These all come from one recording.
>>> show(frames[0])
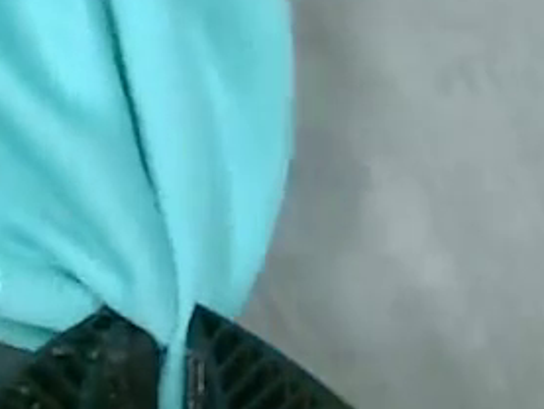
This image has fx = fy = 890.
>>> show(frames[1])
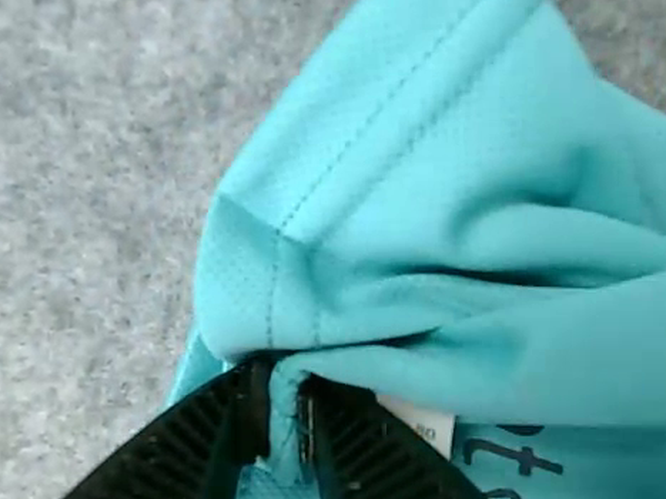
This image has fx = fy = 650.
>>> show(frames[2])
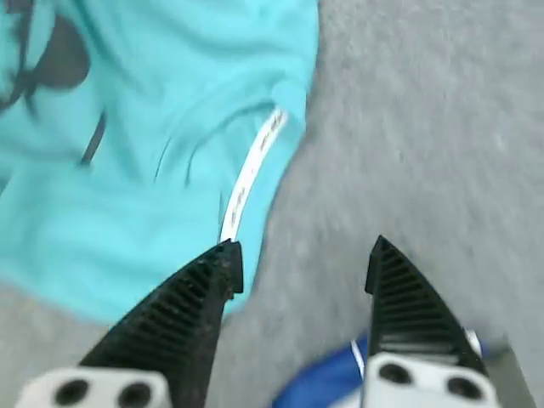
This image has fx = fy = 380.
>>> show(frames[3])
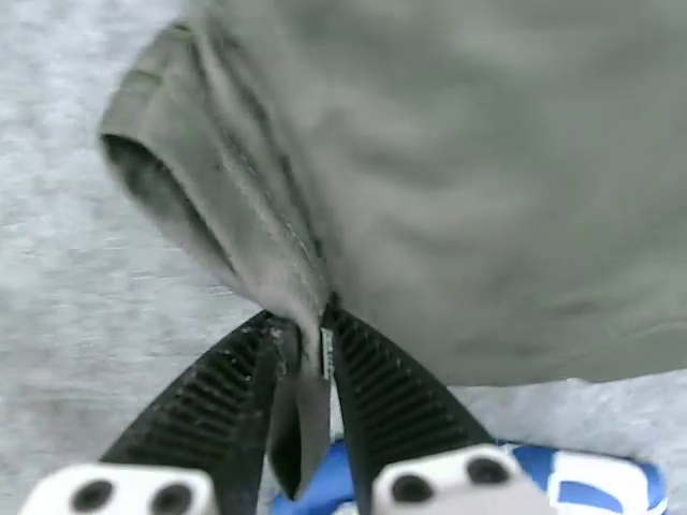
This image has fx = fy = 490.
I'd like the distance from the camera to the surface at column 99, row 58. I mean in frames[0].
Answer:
Approx. 0.143 m
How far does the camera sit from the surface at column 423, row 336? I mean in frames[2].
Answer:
Approx. 0.088 m
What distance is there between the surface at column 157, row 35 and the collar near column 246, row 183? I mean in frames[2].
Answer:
Approx. 0.098 m
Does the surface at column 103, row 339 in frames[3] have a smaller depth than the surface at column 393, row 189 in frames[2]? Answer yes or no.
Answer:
Yes
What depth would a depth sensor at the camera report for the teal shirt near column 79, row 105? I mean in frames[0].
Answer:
Approx. 0.143 m
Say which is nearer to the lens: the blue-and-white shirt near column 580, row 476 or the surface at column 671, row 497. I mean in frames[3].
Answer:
The blue-and-white shirt near column 580, row 476
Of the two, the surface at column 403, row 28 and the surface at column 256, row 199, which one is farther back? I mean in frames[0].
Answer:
The surface at column 403, row 28
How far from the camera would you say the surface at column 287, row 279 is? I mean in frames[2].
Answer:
Approx. 0.264 m
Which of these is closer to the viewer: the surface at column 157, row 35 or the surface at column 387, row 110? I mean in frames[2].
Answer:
The surface at column 157, row 35
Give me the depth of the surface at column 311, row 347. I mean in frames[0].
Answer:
Approx. 0.174 m
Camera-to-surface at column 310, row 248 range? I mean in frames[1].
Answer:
Approx. 0.108 m
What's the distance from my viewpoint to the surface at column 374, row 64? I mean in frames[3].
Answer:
Approx. 0.131 m
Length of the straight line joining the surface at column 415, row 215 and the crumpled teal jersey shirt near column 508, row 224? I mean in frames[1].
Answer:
Approx. 0.015 m
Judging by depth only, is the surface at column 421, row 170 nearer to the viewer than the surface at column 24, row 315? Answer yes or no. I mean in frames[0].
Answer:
No
